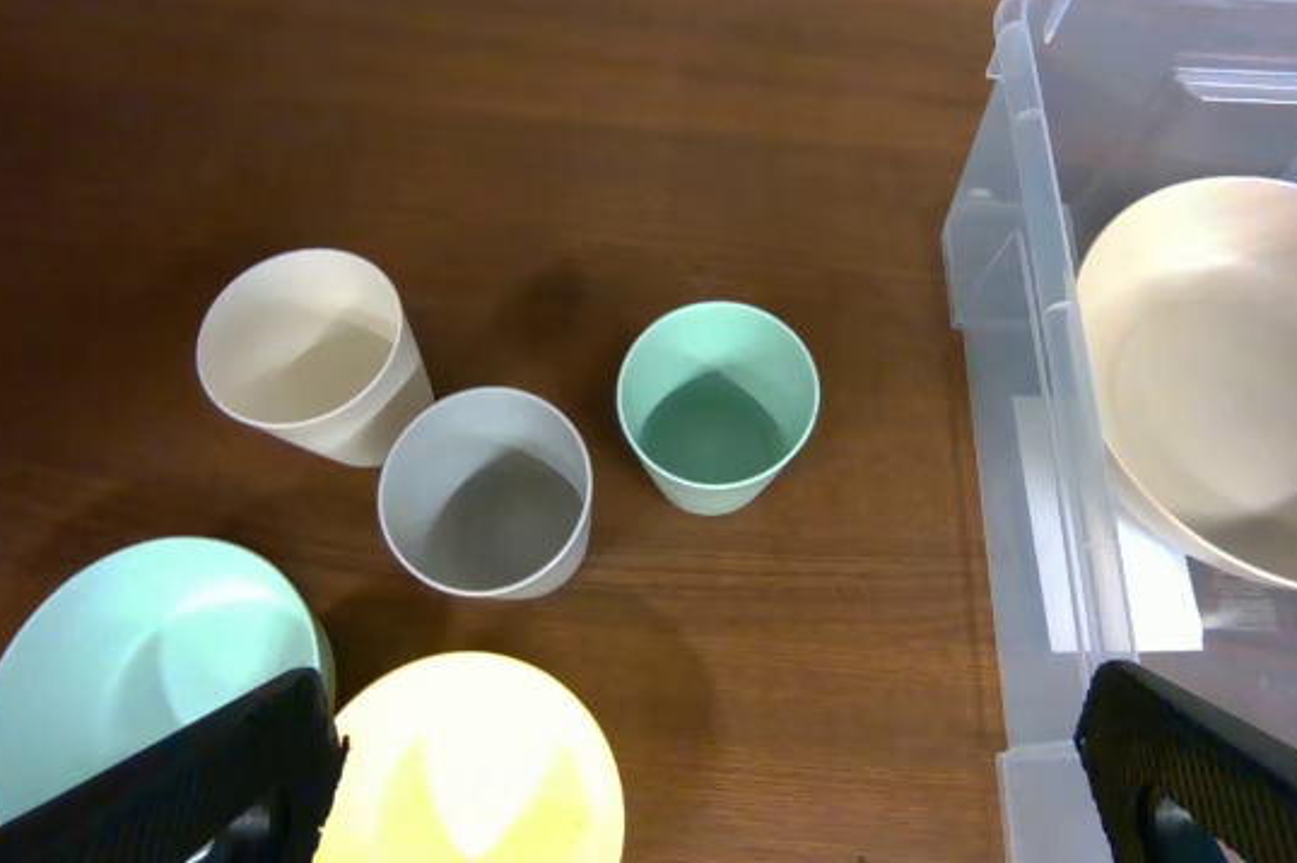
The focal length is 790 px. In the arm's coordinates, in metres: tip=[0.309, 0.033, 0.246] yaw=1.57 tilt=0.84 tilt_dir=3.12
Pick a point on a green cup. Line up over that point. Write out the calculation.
Green cup: at (719, 372)
Where the gripper would land: (694, 735)
Gap right in the picture ≈ 0.008 m
Gap up in the picture ≈ 0.155 m
Picture right, in the arm's axes = (cos(yaw), sin(yaw)) = (cos(1.57), sin(1.57)) = (0.001, 1.000)
Picture up, in the arm's axes = (-sin(yaw), cos(yaw)) = (-1.000, 0.001)
Move = gap right × picture right + gap up × picture up = 0.008 × (0.001, 1.000) + 0.155 × (-1.000, 0.001) = (-0.155, 0.008) m
Goal = tip + move = (0.309, 0.033) + (-0.155, 0.008) = (0.154, 0.041) m
Length of the move = √((-0.155)² + 0.008²) = 0.155 m
Lined up before the move (within 0.02 m)? 0.155 ≥ 0.02, so no
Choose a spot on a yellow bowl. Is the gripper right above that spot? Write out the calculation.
Yellow bowl: at (483, 777)
Where the gripper would land: (694, 735)
Gap right in the picture ≈ -0.087 m
Gap up in the picture ≈ -0.017 m
Picture right, in the arm's axes = (cos(yaw), sin(yaw)) = (cos(1.57), sin(1.57)) = (0.001, 1.000)
Picture up, in the arm's axes = (-sin(yaw), cos(yaw)) = (-1.000, 0.001)
Move = gap right × picture right + gap up × picture up = -0.087 × (0.001, 1.000) + (-0.017) × (-1.000, 0.001) = (0.017, -0.087) m
Goal = tip + move = (0.309, 0.033) + (0.017, -0.087) = (0.326, -0.054) m
Length of the move = √(0.017² + (-0.087)²) = 0.089 m
Lined up (within 0.02 m)? 0.089 ≥ 0.02, so no
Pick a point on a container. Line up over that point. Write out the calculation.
Container: at (1158, 92)
Where the gripper would land: (694, 735)
Gap right in the picture ≈ 0.205 m
Gap up in the picture ≈ 0.275 m
Picture right, in the arm's axes = (cos(yaw), sin(yaw)) = (cos(1.57), sin(1.57)) = (0.001, 1.000)
Picture up, in the arm's axes = (-sin(yaw), cos(yaw)) = (-1.000, 0.001)
Move = gap right × picture right + gap up × picture up = 0.205 × (0.001, 1.000) + 0.275 × (-1.000, 0.001) = (-0.275, 0.205) m
Goal = tip + move = (0.309, 0.033) + (-0.275, 0.205) = (0.034, 0.238) m
Length of the move = √((-0.275)² + 0.205²) = 0.343 m
Lined up before the move (within 0.02 m)? 0.343 ≥ 0.02, so no
